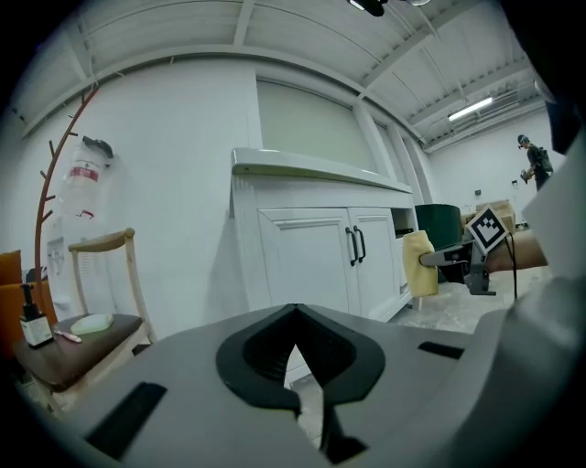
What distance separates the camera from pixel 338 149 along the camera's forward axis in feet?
4.39

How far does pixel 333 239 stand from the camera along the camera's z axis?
0.40 m

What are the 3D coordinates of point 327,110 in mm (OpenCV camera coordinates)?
(449, -1618, 1410)

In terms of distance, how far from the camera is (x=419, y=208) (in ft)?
2.44

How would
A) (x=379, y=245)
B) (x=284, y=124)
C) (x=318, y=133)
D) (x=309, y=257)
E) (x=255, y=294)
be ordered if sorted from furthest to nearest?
(x=318, y=133), (x=284, y=124), (x=379, y=245), (x=309, y=257), (x=255, y=294)

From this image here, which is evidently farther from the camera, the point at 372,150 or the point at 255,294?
the point at 372,150

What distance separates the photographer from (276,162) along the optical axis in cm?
30.3

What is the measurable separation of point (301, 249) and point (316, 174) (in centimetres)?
21.5

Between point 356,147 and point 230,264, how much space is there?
1888 mm

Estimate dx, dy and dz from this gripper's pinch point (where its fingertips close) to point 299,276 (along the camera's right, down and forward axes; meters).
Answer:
(0.010, 0.054, 0.232)

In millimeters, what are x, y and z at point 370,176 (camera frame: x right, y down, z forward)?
(304, -226, 478)

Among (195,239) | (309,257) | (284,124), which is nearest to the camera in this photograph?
(309,257)

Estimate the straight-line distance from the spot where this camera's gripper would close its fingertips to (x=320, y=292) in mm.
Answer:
285

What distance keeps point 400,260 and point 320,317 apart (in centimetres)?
68.9

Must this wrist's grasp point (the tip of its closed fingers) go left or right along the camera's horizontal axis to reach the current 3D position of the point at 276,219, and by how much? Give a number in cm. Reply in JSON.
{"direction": "left", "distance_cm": 4.8}

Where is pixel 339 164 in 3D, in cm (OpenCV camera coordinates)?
(14.8, -22.2, 40.2)

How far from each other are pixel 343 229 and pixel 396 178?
224.1cm

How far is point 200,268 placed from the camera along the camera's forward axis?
2.107 ft

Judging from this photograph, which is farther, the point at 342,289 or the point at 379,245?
the point at 379,245

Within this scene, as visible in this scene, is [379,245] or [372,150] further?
[372,150]

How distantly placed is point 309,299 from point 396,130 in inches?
132.98

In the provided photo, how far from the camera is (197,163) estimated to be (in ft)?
2.24

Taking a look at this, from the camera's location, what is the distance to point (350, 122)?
1.57 metres

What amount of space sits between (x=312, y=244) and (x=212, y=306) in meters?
0.67

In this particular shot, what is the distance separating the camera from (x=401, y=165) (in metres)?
2.04

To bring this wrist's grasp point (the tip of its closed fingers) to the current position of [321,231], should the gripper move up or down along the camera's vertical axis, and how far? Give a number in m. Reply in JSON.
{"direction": "up", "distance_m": 0.061}

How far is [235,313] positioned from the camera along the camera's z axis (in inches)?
26.86
